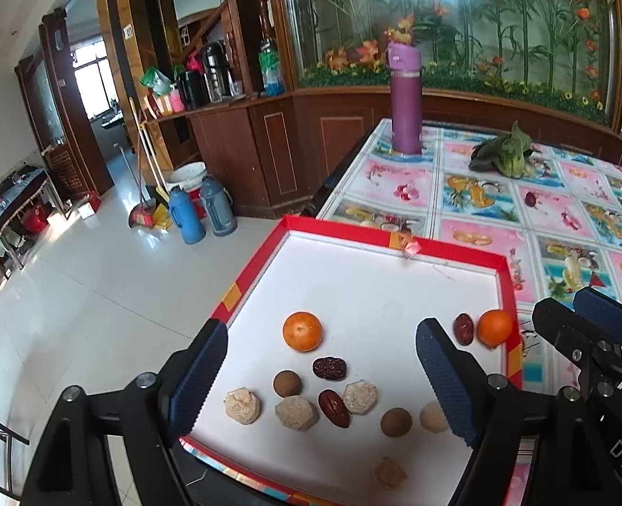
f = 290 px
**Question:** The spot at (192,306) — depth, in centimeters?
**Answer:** About 131.9 centimeters

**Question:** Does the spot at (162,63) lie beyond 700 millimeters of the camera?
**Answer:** Yep

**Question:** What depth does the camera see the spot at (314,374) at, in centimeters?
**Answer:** About 21.8 centimeters

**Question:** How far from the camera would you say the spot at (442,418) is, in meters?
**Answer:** About 0.164 meters

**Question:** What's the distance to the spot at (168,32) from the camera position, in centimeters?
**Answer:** About 138.4 centimeters

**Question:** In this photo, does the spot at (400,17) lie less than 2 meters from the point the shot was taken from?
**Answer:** Yep

